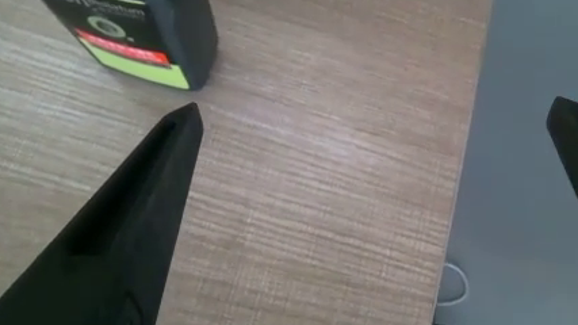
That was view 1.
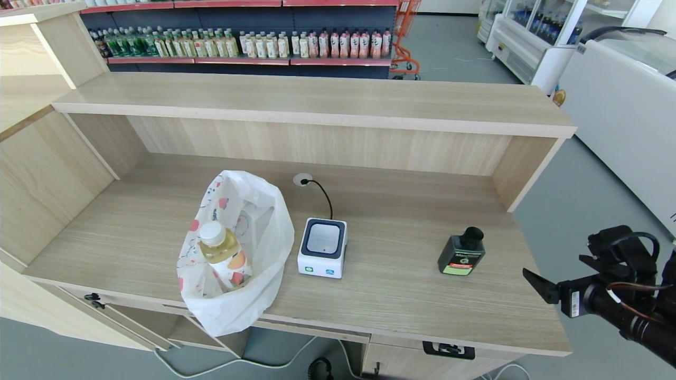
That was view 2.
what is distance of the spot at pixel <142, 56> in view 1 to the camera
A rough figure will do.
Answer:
That's 0.22 meters.
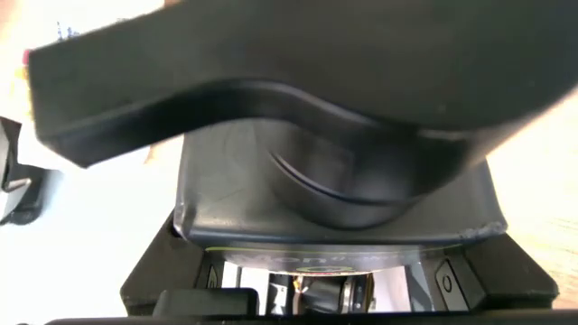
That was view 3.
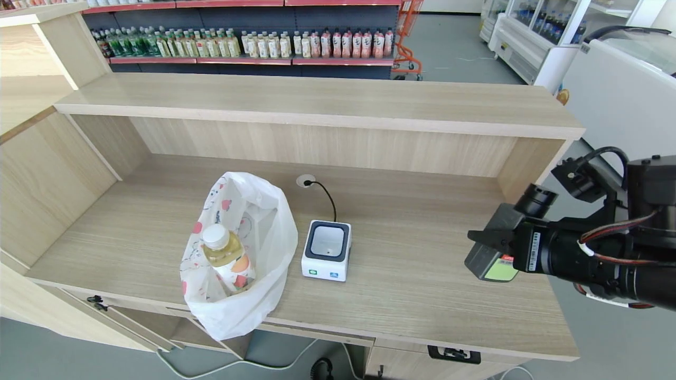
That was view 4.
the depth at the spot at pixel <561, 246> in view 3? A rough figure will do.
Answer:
It's roughly 0.26 meters from the lens.
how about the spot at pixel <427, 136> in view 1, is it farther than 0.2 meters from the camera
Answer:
Yes.
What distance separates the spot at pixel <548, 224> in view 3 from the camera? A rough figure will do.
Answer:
Its depth is about 0.26 meters.
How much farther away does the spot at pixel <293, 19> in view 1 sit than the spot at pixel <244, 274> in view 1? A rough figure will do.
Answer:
0.04 meters farther.
